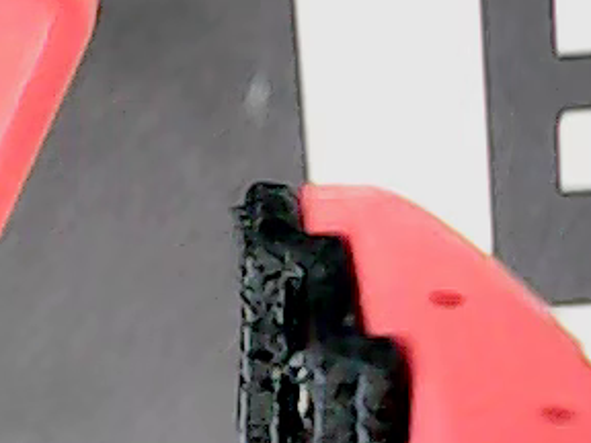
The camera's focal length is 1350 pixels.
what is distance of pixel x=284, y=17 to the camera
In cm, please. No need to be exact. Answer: about 8 centimetres
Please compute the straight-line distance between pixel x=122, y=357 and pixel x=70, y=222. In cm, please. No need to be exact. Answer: about 1 centimetre
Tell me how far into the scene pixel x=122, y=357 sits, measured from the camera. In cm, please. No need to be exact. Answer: about 9 centimetres
